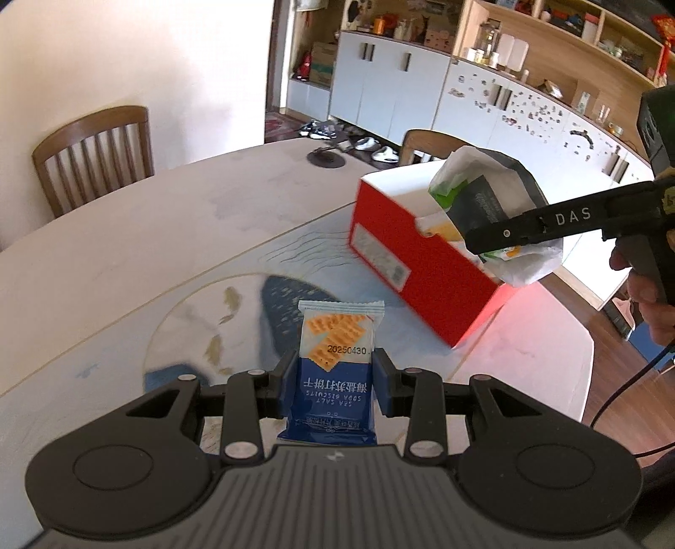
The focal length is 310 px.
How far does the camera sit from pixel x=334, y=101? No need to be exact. 95 inches
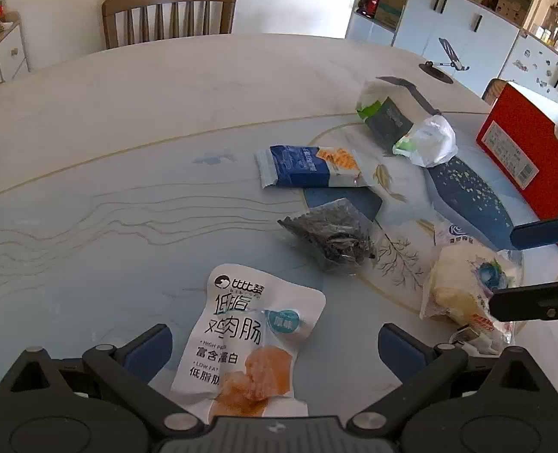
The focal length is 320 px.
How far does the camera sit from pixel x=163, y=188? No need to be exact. 9 inches
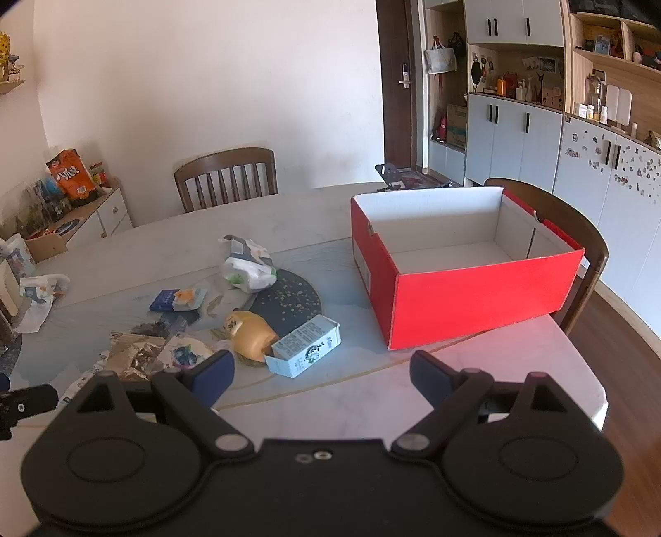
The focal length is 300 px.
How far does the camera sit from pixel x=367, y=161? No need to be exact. 57 inches
